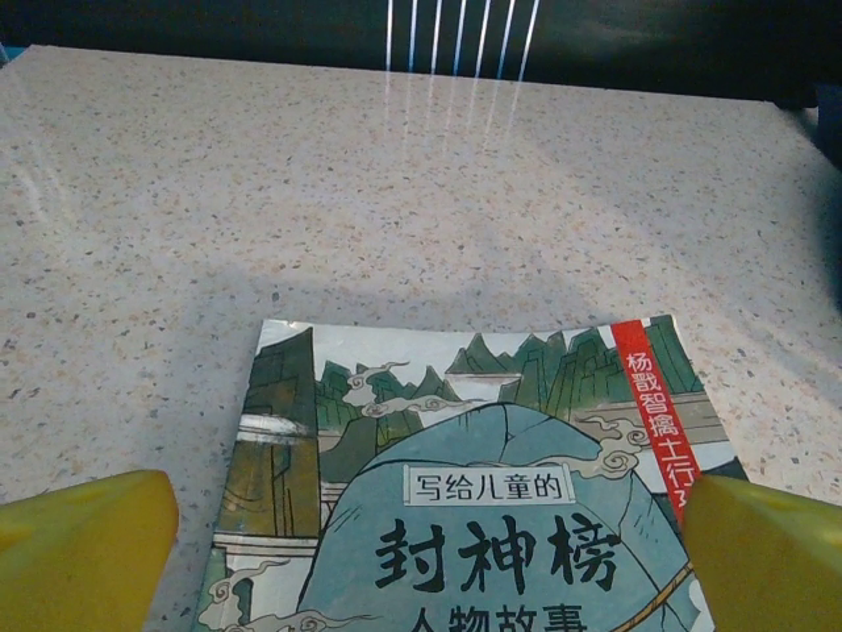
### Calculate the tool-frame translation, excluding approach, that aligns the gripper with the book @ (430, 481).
right by 0.1 cm; down by 5.4 cm

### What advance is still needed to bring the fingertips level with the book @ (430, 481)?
5.9 cm

